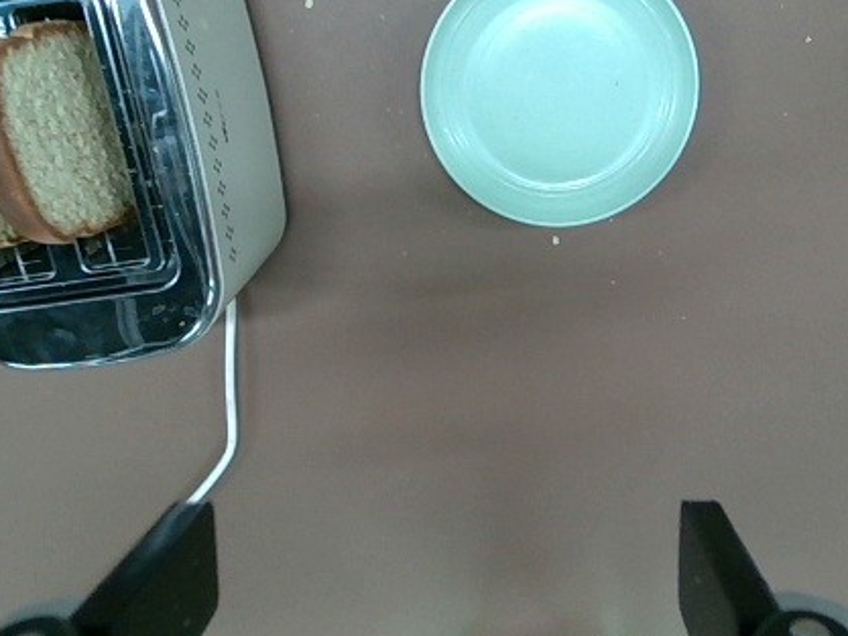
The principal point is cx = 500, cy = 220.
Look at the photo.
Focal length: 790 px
Please state where the toaster slice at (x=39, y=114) is relative to the camera as three numbers (x, y, z) in centimeters, using axes x right, y down, z forward.
Answer:
-22.2, -5.0, 37.6
